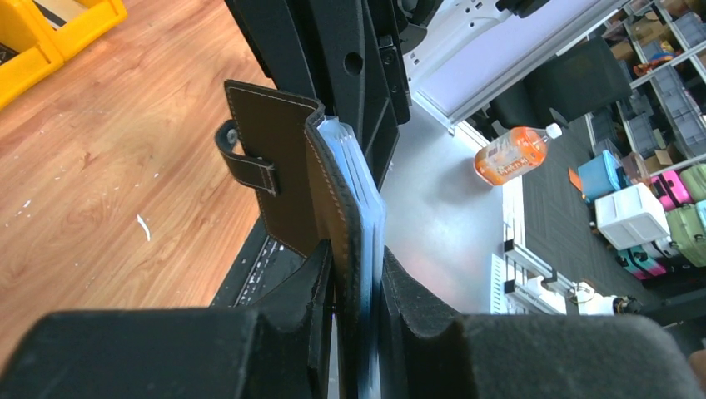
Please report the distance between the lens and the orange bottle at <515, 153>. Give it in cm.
82.7 centimetres
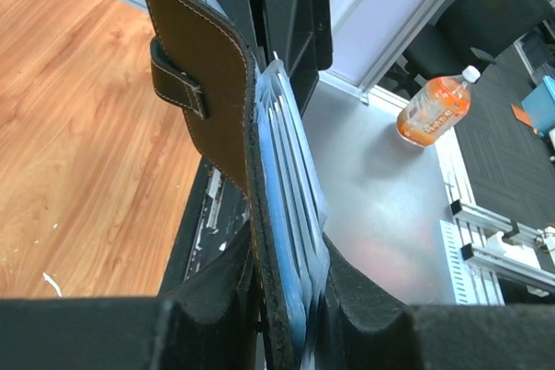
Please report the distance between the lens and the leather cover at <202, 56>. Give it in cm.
11.7 centimetres
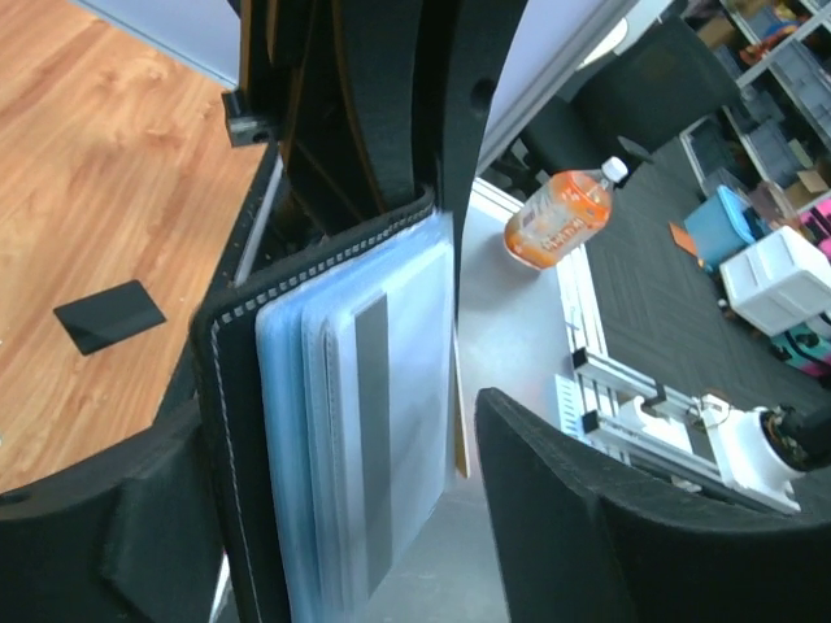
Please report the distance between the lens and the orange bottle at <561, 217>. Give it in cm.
83.0 centimetres
